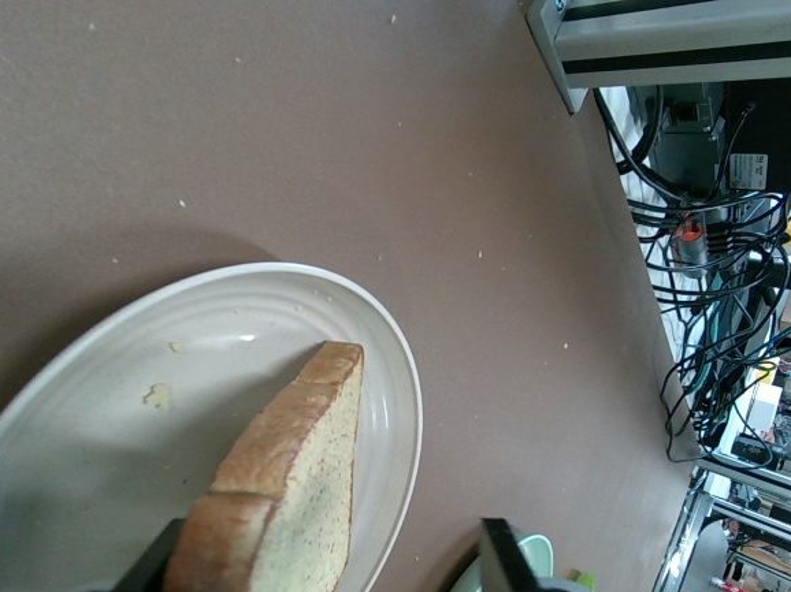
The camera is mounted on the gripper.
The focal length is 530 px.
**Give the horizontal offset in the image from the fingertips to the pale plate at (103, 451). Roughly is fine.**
It's 8 centimetres left.

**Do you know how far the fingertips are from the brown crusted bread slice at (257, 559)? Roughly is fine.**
approx 5 centimetres

